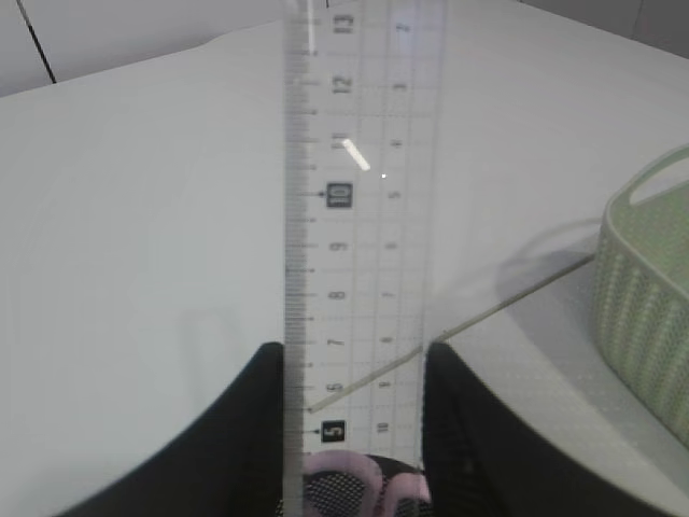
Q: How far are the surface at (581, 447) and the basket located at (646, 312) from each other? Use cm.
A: 7.7
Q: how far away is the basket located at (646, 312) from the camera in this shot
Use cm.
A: 24.6
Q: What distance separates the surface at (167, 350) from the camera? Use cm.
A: 33.2
